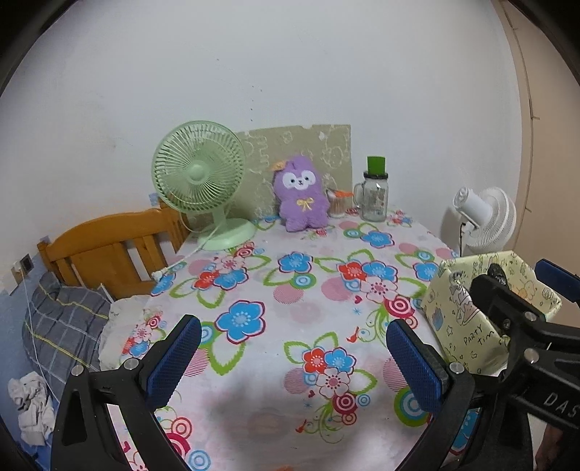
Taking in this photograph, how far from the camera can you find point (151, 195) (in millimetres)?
620

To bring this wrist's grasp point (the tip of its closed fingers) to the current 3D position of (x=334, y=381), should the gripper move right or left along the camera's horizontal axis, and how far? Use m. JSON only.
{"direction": "right", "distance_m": 0.051}

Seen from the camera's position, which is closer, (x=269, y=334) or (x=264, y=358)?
(x=264, y=358)

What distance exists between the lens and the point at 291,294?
385 millimetres

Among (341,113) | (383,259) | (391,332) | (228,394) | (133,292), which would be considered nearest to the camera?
(391,332)

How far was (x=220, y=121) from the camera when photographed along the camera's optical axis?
55.1 cm

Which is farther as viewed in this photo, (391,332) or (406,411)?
(406,411)

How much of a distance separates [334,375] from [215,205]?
426mm

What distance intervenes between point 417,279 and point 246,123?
1.971ft

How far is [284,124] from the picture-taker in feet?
1.91

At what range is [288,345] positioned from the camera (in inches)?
11.44

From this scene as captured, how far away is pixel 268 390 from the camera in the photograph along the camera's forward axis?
23.1 centimetres

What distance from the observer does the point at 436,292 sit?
0.849ft

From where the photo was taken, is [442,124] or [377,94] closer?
[377,94]

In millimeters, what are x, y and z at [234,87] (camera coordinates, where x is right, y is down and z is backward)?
(-169, -483, -502)

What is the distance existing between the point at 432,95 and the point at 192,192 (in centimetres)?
85.4

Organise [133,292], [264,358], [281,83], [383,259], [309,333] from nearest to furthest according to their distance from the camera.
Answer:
[264,358], [309,333], [383,259], [281,83], [133,292]

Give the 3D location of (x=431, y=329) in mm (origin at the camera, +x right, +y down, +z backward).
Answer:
(210, 114, -275)

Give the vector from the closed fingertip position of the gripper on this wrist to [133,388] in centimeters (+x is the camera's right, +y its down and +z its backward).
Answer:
(-5.3, 1.1, 8.0)

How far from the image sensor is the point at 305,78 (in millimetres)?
509

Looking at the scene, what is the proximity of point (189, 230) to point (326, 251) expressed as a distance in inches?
18.39

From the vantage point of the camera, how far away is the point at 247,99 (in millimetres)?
528

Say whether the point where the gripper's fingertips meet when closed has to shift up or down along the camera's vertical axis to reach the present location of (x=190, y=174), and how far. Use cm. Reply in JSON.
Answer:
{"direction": "up", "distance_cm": 19.8}

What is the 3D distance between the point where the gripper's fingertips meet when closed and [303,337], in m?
0.19

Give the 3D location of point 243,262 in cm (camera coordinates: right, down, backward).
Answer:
(-10.8, 2.0, -49.0)

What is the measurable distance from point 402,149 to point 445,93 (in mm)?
338

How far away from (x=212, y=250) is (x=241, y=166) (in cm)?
22.6
